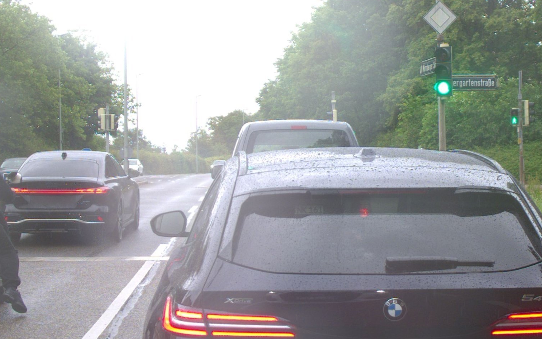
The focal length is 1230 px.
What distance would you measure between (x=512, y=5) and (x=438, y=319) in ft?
203

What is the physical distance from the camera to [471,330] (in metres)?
4.27

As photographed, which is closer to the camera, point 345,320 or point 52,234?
point 345,320

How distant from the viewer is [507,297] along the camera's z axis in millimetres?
4236

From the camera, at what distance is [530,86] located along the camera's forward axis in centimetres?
5200

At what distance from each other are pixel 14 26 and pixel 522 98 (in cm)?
4070

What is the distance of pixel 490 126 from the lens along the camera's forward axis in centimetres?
5021

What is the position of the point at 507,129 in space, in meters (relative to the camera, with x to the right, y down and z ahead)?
(9.53, -1.59, 49.46)

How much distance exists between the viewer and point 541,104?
1656 inches

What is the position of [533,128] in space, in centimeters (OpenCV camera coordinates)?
(898, -138, 4197)

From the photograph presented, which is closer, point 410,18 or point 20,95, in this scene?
point 410,18

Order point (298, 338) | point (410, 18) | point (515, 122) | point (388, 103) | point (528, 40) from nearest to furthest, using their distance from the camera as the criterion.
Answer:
point (298, 338)
point (515, 122)
point (528, 40)
point (410, 18)
point (388, 103)

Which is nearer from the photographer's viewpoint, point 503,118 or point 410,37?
point 503,118

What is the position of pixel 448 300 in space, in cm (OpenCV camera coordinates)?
(61, 45, 424)

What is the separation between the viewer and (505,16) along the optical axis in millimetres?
56772

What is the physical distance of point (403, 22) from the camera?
64272mm

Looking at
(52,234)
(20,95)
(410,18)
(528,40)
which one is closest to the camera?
(52,234)

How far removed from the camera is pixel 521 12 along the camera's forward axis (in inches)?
2273

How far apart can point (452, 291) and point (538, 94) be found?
48017mm

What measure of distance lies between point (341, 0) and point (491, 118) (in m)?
21.3

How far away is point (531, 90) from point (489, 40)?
24.5ft

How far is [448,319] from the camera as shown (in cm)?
423

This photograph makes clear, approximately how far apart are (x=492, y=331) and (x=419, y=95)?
5460cm
